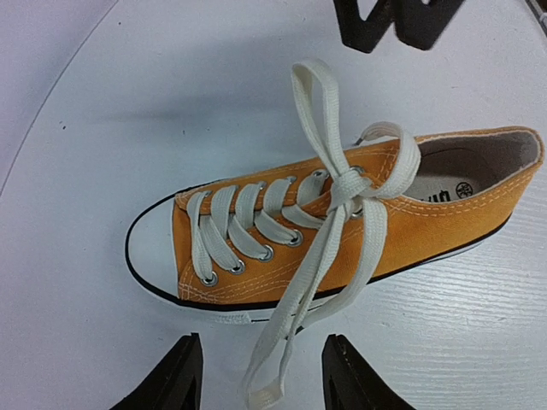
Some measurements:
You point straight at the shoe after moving 0.2 cm to the right and 0.5 cm up.
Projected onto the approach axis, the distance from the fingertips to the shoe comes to 5.7 cm.
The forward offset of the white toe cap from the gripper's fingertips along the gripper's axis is 6.9 cm.
